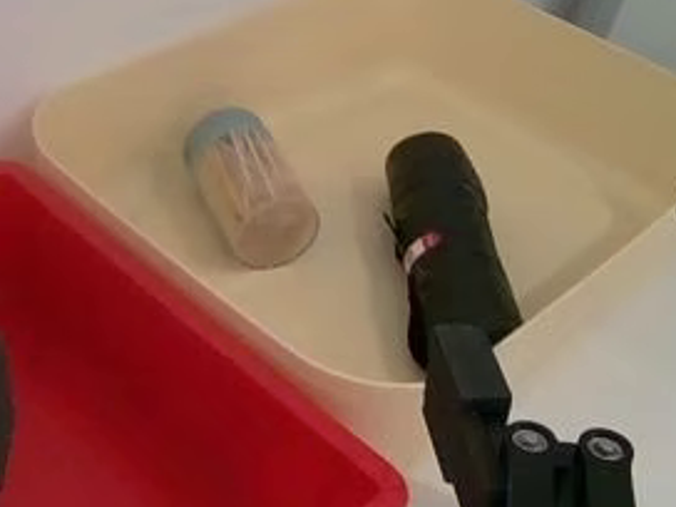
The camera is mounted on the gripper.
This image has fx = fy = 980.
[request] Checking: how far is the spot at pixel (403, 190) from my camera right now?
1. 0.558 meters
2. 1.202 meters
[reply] 1
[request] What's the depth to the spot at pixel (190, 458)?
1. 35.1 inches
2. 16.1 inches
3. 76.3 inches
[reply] 2
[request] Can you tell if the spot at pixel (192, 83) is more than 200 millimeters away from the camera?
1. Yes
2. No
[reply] 1
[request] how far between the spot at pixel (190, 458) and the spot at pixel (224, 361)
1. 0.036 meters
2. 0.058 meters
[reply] 2
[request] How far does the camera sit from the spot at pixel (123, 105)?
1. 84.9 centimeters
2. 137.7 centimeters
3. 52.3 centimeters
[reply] 3
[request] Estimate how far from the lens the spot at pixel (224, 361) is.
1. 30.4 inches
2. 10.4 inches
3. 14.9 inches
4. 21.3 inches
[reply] 3
